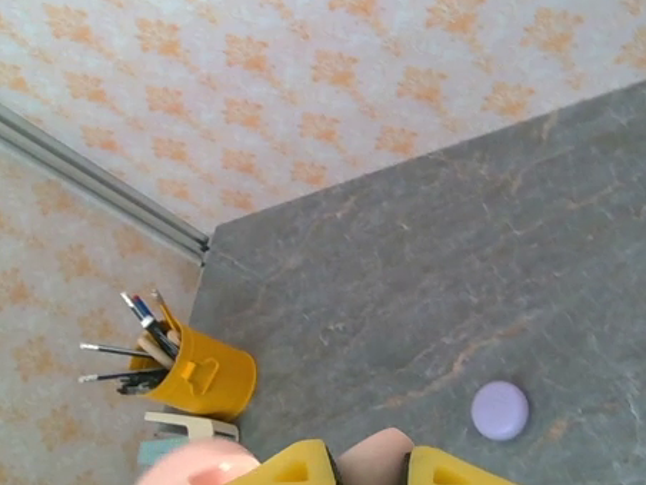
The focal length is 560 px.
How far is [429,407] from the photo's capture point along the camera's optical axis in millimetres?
514

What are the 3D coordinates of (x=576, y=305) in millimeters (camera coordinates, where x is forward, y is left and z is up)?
(469, -223, -55)

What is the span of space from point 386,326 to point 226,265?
0.34 metres

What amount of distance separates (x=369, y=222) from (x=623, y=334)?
1.111 feet

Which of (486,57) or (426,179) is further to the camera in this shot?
(426,179)

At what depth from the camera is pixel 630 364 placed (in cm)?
41.6

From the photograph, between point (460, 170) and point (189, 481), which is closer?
point (189, 481)

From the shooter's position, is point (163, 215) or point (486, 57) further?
point (163, 215)

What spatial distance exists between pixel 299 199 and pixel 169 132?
0.20 meters

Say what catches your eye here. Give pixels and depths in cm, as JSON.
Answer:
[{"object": "round lilac case", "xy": [499, 412], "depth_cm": 44.6}, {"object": "yellow pen cup", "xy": [207, 375], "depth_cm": 63.2}]

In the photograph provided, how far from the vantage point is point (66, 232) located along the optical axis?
0.82 meters

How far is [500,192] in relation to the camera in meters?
0.58

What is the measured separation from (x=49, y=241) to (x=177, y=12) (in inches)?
15.17

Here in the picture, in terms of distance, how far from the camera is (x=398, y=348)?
572 millimetres

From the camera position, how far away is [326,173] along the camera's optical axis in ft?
2.51

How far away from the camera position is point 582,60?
1.758ft

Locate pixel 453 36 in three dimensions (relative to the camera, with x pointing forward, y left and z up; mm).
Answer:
(545, -129, 201)

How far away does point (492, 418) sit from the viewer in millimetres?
448
